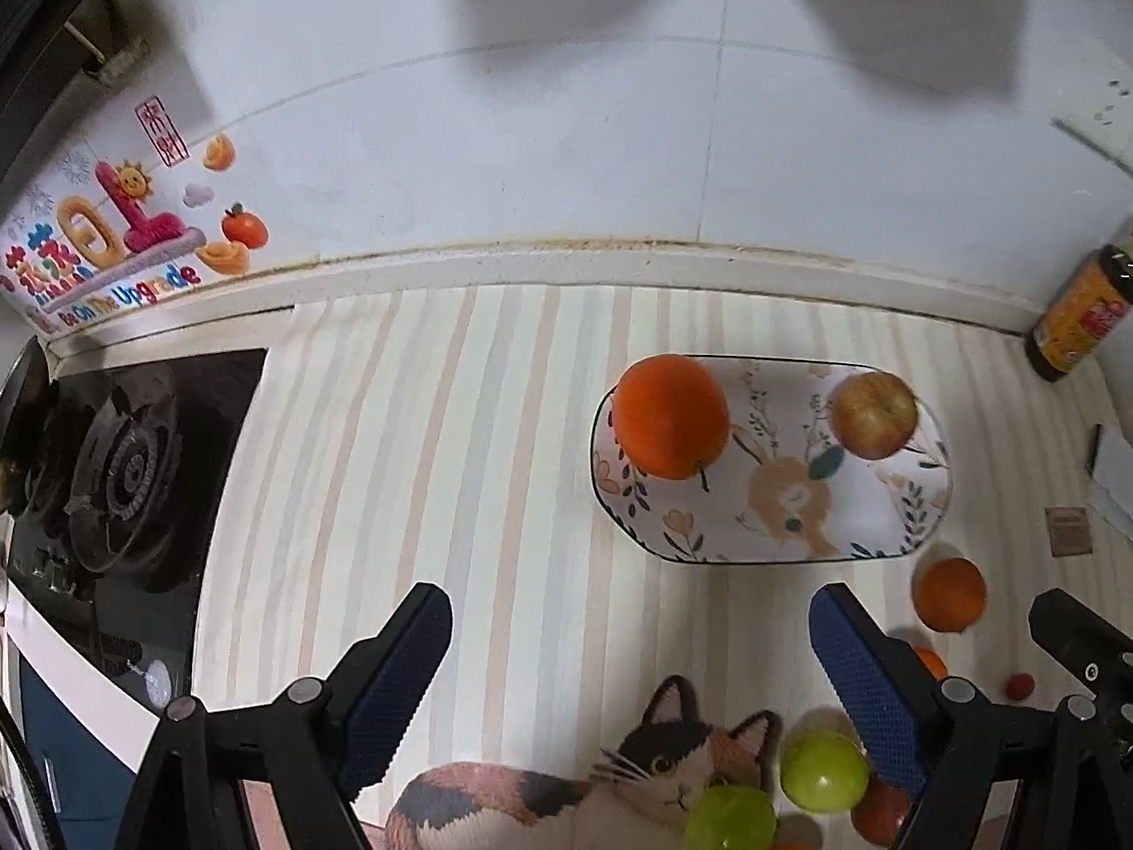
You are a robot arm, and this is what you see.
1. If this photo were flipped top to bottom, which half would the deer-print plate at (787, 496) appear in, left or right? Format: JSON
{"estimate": "right"}
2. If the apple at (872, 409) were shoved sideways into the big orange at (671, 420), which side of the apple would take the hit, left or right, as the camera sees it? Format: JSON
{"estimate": "left"}
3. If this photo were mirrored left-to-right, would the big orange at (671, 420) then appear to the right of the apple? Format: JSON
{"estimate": "yes"}
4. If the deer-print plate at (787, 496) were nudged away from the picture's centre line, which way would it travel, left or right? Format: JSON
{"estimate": "right"}
